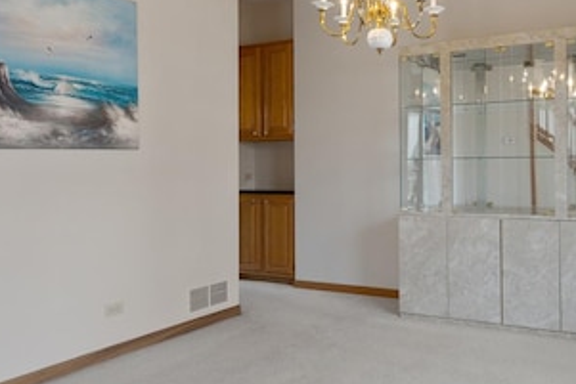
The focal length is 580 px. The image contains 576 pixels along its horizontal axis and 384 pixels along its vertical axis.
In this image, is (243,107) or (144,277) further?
(243,107)

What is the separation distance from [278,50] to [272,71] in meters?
0.24

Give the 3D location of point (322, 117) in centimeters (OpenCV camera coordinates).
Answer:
(38, -77, 595)

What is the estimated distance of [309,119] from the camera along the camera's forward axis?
6.05 metres

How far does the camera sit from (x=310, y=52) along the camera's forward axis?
6008mm

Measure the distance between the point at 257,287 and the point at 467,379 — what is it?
3.31 metres

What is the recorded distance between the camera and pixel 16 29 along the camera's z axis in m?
3.69

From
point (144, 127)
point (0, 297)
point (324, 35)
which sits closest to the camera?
point (0, 297)

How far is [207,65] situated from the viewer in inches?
192

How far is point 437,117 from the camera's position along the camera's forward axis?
4734 mm

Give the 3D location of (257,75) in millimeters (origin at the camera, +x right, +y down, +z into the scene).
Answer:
(-300, -1326, 6723)

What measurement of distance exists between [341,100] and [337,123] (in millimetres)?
235

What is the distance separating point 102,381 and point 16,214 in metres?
1.10

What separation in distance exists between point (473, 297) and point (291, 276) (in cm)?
242

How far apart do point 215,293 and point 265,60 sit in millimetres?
2894

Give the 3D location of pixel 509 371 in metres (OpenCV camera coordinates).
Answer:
(1.38, 1.13, 3.40)

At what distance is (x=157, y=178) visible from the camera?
14.8 feet

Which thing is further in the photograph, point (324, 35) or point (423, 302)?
point (324, 35)

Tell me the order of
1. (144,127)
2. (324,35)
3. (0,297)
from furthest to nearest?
(324,35)
(144,127)
(0,297)

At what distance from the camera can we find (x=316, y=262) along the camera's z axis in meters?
6.09

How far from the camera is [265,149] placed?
7.25 metres

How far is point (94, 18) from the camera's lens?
406cm

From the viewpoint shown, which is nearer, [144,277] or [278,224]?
[144,277]
